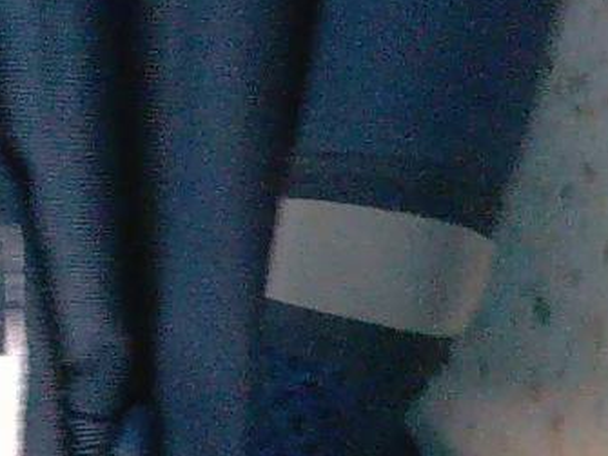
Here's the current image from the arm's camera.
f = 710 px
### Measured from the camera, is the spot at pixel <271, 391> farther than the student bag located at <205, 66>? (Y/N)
N

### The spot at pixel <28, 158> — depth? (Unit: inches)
4.5 inches

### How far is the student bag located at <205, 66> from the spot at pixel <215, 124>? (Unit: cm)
0.9 centimetres

